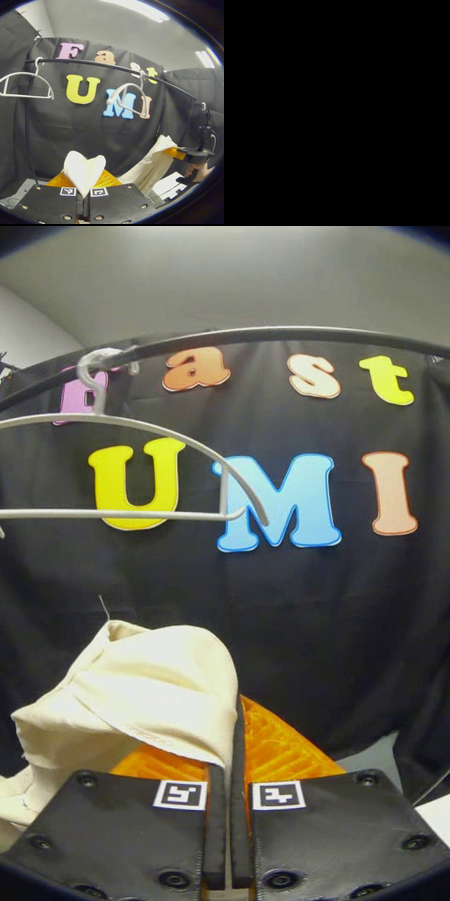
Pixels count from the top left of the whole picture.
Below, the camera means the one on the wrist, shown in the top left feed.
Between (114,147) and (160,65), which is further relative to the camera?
(160,65)

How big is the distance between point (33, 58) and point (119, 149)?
1509 millimetres

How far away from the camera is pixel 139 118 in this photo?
1.15 m

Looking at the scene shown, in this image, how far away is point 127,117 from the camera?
42.34 inches

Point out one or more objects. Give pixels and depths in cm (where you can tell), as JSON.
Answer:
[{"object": "cream woven cotton garment", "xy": [84, 169]}, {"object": "black curved metal rail", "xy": [102, 64], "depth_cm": 34.1}]

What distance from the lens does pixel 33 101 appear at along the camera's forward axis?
2.220ft

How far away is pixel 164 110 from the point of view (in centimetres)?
127.3

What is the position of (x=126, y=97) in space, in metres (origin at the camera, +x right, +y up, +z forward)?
(0.167, 0.173, 1.077)

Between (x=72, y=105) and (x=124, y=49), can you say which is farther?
(x=124, y=49)

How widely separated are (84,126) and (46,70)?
73.9cm

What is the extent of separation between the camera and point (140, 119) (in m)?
1.16

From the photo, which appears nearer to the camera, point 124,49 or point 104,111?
point 104,111

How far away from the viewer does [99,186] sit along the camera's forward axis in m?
0.07

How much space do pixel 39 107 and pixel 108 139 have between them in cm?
77.5

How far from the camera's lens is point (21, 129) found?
24.67 inches

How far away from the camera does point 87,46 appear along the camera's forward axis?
935 millimetres

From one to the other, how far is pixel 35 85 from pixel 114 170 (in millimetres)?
1469

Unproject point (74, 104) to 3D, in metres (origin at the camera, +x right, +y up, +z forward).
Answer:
(-0.343, 0.085, 0.860)
